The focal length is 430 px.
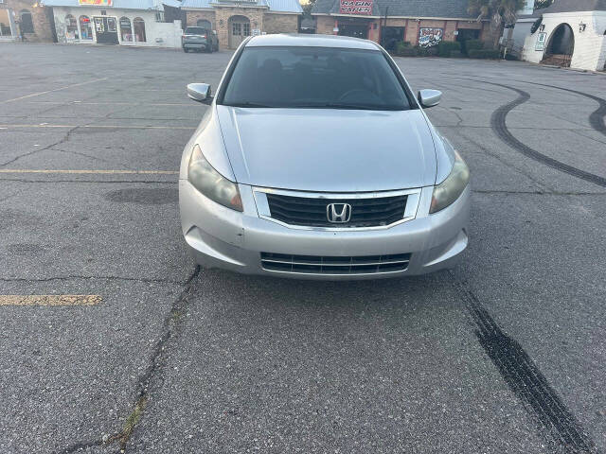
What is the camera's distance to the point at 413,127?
335 centimetres

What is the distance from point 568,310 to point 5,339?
3697 millimetres

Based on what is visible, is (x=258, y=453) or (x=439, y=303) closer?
(x=258, y=453)

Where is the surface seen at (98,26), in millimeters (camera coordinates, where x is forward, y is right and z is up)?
(40719, -19343, 18896)

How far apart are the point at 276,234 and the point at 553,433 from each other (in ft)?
5.69

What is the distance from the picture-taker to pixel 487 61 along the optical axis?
34812mm

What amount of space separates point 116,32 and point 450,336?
46802 mm

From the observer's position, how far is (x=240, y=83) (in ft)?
13.0

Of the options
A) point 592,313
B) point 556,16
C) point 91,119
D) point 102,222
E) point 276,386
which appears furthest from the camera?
point 556,16

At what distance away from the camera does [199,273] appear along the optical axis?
3365 millimetres

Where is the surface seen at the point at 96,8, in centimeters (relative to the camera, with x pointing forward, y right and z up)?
(3969, -1903, 2007)

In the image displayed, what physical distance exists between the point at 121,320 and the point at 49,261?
3.74 ft

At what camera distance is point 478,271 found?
3549mm

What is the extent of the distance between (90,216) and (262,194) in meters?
2.53

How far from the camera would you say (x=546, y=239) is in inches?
164

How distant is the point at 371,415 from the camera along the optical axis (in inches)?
85.5

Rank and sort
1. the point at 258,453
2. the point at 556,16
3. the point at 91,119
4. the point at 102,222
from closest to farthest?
the point at 258,453 → the point at 102,222 → the point at 91,119 → the point at 556,16

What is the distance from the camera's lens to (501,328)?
285 centimetres

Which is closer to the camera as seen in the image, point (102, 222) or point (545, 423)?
point (545, 423)

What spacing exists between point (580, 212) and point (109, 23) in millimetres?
45940

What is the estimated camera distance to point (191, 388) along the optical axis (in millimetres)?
2293

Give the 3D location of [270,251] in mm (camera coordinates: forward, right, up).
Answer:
(2588, -196, -145)

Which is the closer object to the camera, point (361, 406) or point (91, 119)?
point (361, 406)
